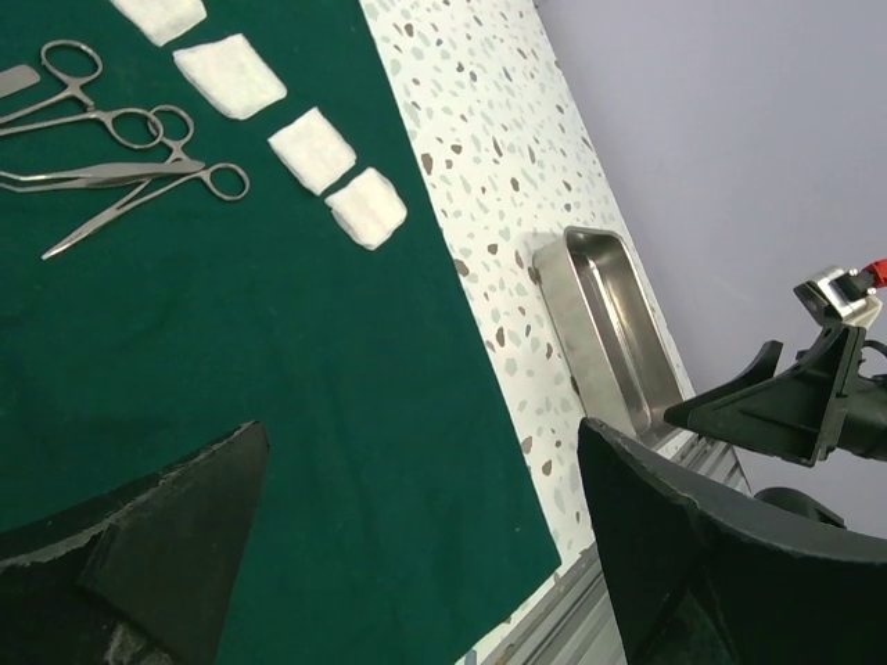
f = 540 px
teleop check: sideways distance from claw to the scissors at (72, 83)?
Left 186 mm.
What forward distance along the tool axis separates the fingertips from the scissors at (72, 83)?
About 202 mm.
